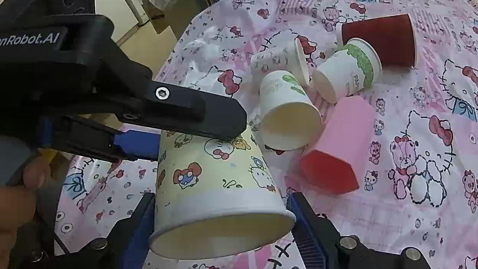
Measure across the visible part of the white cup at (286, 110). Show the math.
Real span: about 6.0 cm
Edges: (260, 110), (317, 110)
Apparent span = 317 - 260 = 57 px
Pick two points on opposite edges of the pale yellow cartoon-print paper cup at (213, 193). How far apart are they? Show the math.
Real span: about 5.0 cm
Edges: (156, 195), (278, 191)
Apparent span = sqrt((278 - 156)^2 + (195 - 191)^2) = 122 px
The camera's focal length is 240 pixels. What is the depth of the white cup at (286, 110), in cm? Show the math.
Depth = focal length * real span / apparent span = 240 * 6.0 / 57 = 25.3 cm
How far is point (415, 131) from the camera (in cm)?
22.8
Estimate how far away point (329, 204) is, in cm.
22.2
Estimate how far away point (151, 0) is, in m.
0.79
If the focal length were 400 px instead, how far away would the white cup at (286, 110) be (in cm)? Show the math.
Depth = focal length * real span / apparent span = 400 * 6.0 / 57 = 42.1 cm
